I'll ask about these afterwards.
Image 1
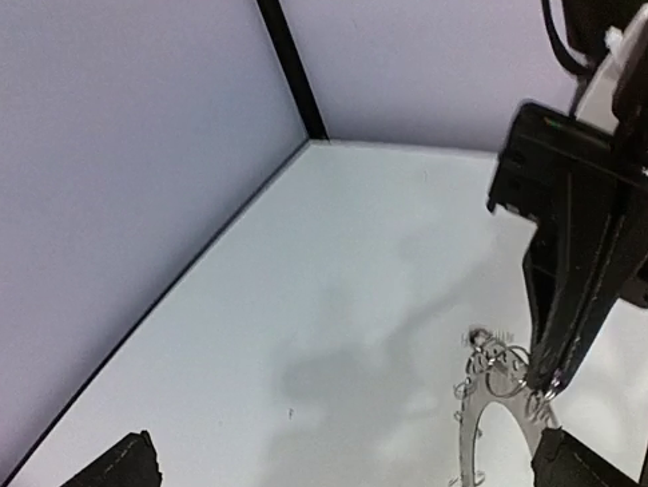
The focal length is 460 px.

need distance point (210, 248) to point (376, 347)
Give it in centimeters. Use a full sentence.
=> The distance from point (210, 248) to point (376, 347) is 40.4cm.
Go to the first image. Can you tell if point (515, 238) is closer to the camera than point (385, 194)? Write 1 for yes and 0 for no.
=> 1
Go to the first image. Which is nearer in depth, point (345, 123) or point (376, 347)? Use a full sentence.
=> Point (345, 123) and point (376, 347) differ in depth, and the closer of them is point (376, 347).
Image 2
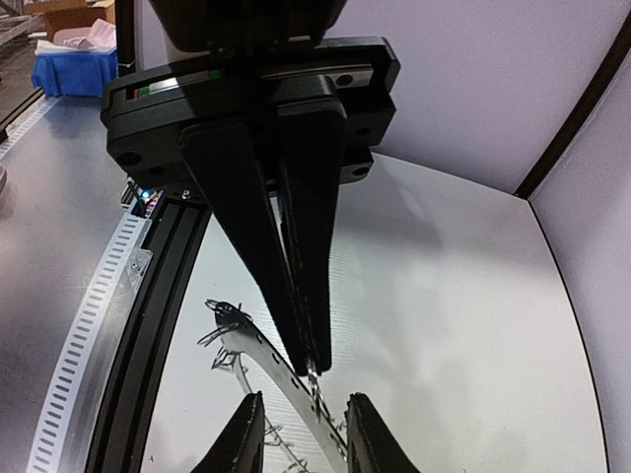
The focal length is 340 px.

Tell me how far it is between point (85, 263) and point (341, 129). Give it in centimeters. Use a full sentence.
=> The estimated distance from point (341, 129) to point (85, 263) is 43.3cm.
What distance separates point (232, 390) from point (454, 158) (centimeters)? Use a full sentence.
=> Taking depth into account, point (232, 390) and point (454, 158) are 68.6cm apart.
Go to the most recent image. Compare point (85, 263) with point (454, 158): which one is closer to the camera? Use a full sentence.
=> Comparing point (85, 263) with point (454, 158), the nearer to the camera is point (85, 263).
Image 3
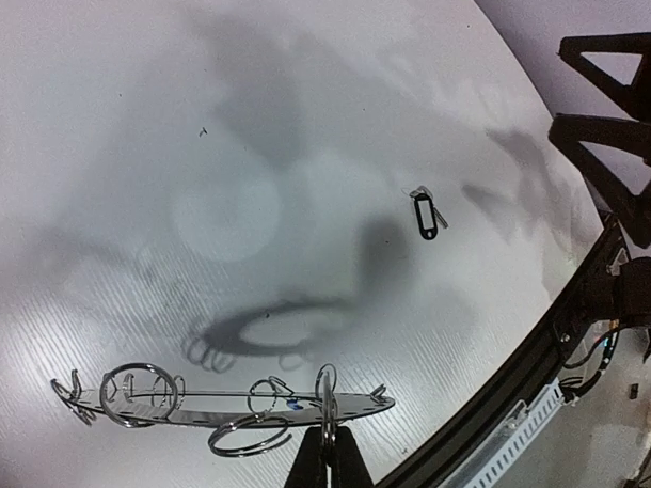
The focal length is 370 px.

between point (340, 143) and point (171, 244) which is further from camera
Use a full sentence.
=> Given point (340, 143) and point (171, 244), the farther one from the lens is point (340, 143).
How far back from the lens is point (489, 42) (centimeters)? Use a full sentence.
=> The camera sees point (489, 42) at a depth of 48.0cm.
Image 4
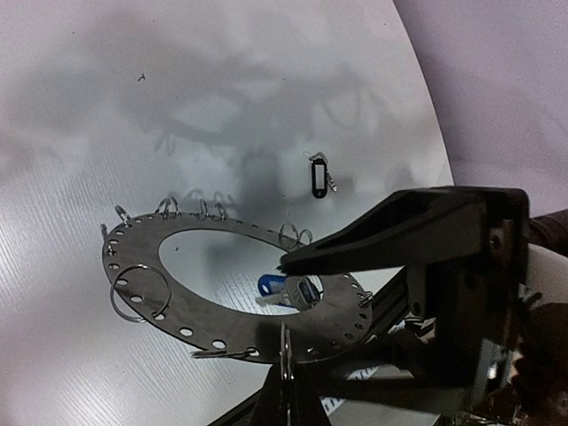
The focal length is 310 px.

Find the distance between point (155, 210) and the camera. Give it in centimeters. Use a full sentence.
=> Point (155, 210) sits 26.7cm from the camera.
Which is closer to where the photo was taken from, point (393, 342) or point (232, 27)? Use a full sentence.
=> Between point (393, 342) and point (232, 27), the one that comes first in depth is point (393, 342).
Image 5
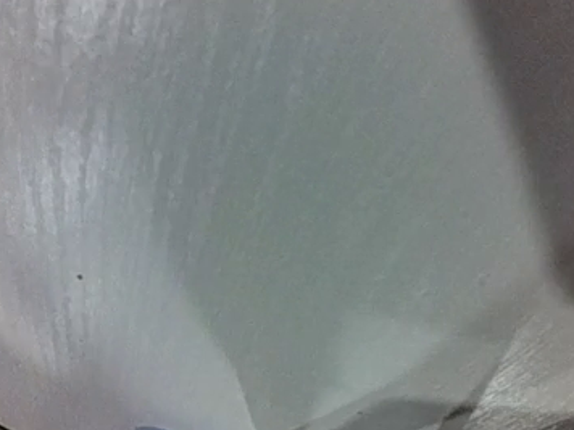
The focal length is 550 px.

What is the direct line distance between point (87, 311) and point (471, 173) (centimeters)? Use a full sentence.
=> From point (87, 311) to point (471, 173) it is 5.7cm.
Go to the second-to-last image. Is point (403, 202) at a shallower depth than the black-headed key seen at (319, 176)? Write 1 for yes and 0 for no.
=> 1
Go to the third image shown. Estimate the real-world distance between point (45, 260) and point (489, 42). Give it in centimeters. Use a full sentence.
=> The real-world distance between point (45, 260) and point (489, 42) is approximately 63.8cm.
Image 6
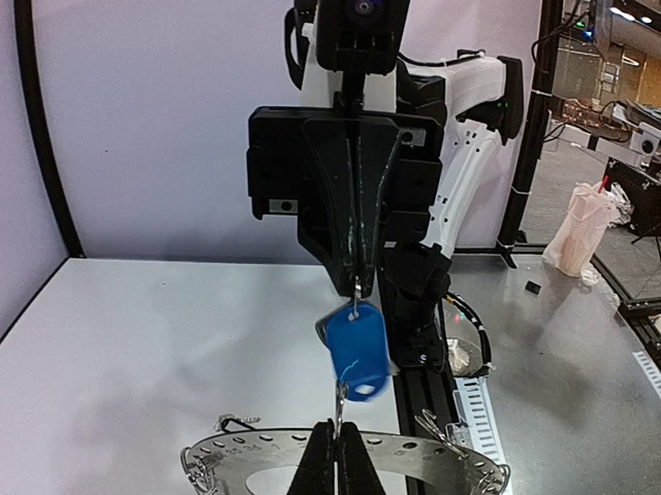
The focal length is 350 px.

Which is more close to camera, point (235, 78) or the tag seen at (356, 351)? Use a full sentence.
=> Weighing point (235, 78) against the tag seen at (356, 351) for camera distance, the nearer is the tag seen at (356, 351).
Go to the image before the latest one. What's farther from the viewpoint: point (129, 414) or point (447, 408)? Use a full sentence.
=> Between point (129, 414) and point (447, 408), the more distant from the lens is point (129, 414).
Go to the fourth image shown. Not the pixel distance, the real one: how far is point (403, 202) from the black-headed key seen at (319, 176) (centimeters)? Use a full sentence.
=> The straight-line distance between point (403, 202) and the black-headed key seen at (319, 176) is 23.8cm.
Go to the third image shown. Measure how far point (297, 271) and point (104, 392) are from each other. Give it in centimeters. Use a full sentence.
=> Measured in 3D, the distance from point (297, 271) to point (104, 392) is 19.2cm.
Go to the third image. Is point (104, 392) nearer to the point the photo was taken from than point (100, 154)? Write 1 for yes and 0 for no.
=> 1
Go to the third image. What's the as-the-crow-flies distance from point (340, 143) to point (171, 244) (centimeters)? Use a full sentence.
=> Measured point to point, point (340, 143) and point (171, 244) are 18.5cm apart.
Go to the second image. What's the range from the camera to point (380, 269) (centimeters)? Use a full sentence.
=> Point (380, 269) appears at a camera distance of 49.3cm.
